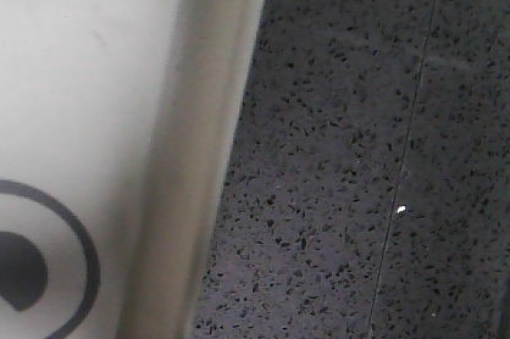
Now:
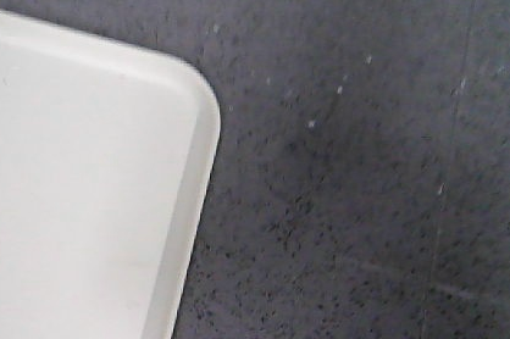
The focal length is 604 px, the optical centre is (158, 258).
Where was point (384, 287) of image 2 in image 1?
[374, 32]
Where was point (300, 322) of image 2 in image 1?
[265, 88]
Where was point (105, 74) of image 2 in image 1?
out of view
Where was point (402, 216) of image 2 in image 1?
out of view
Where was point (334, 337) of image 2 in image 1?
[308, 104]
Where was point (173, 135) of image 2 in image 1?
out of view
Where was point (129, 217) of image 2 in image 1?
out of view
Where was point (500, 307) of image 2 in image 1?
out of view
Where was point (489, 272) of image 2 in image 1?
[509, 3]
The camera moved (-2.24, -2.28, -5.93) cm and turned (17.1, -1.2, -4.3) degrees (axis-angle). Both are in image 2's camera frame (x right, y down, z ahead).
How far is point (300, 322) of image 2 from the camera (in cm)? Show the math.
In image 1: (265, 88)
Lens distortion: small
Without the rotation = (265, 88) rotated by (-17.1, 1.2, 4.3) degrees = (280, 281)
Shift in y = 281 - 322 = -41 px
Pixels from centre = 281 - 258 = 23 px
Depth = (focal length * move down - pixels from centre * move ahead) / shift = (604 * (-2.28) - 23 * (-5.93)) / (-41) = (-1377.12 - (-136.39)) / (-41) = -1240.73 / (-41) = 30.3 cm
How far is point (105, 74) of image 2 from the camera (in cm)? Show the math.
In image 1: out of view, so can't triangulate
Depth by eye ~ 32.4 cm
